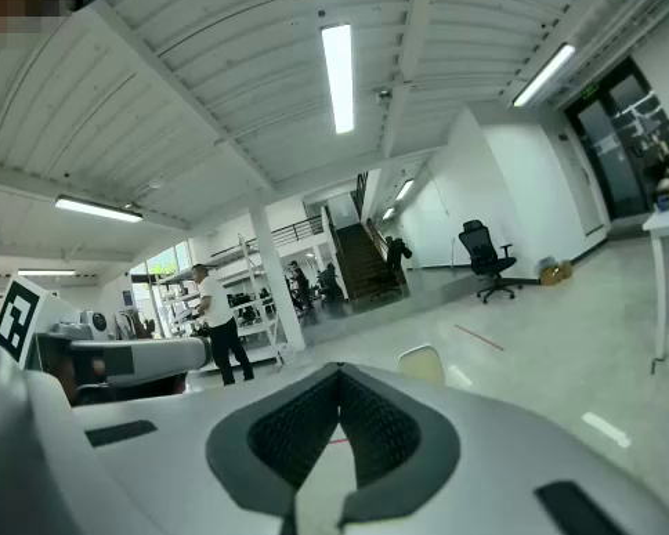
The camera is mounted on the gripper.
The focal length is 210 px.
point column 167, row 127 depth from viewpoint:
1.52 m
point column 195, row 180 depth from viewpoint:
2.53 m
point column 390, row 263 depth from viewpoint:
3.98 m
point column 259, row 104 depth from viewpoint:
1.73 m
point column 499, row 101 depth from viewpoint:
2.21 m
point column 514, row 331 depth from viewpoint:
1.50 m
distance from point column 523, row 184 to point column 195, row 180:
4.63 m
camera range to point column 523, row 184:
2.20 m
